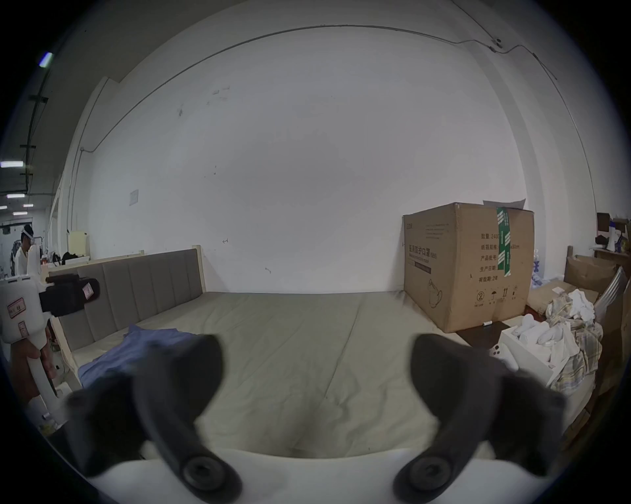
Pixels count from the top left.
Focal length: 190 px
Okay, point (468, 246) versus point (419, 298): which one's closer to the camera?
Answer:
Point (468, 246).
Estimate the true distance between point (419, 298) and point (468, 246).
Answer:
43.3 cm.
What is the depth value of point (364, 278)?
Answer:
120.0 cm.
